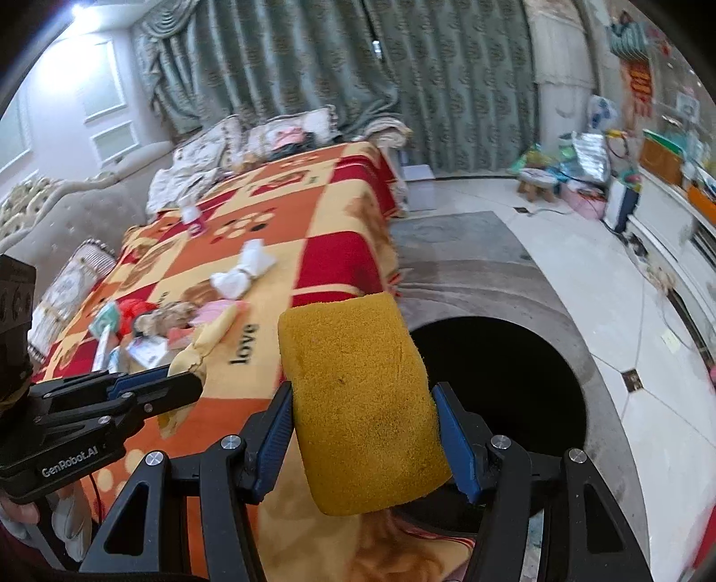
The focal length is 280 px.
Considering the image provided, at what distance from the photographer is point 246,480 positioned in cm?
6.2

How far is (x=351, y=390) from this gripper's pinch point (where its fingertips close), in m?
0.03

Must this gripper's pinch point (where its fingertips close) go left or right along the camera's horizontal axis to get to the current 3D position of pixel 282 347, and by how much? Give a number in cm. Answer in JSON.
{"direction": "left", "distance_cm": 3.6}

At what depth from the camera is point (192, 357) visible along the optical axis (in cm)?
14.2

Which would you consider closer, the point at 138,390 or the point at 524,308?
the point at 138,390

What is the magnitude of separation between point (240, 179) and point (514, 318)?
3.698ft

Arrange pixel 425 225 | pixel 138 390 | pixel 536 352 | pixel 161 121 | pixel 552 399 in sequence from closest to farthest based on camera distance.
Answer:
pixel 138 390
pixel 552 399
pixel 536 352
pixel 425 225
pixel 161 121

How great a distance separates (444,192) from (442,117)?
25.35 inches

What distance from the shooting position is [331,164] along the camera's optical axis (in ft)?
2.35

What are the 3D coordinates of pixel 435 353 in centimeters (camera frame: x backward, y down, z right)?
(-26.8, 3.5, 7.5)

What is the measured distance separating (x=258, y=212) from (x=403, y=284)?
619 mm

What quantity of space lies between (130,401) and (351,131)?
69.86 inches

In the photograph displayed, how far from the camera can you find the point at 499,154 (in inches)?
66.49

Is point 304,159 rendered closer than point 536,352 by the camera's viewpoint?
No

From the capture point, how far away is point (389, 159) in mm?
1119

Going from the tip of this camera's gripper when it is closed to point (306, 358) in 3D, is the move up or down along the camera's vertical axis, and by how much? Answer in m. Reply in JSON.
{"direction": "up", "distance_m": 0.020}

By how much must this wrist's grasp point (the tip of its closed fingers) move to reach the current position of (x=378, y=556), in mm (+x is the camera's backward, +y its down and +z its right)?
(-41, 166, 14)

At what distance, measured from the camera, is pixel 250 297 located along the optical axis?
0.33 m

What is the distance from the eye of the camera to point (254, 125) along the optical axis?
153.5 centimetres

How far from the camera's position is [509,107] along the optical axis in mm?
1395

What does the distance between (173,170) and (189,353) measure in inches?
83.40

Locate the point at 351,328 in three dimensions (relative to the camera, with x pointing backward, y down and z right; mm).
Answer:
(-121, 4, -4)

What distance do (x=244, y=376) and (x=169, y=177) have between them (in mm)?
2013

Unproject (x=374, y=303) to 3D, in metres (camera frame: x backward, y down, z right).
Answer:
(-0.131, -0.007, 0.007)

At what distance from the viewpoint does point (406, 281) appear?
3.394ft

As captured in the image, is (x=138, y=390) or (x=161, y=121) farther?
(x=161, y=121)

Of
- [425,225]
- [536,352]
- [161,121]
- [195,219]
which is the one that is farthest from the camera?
[161,121]
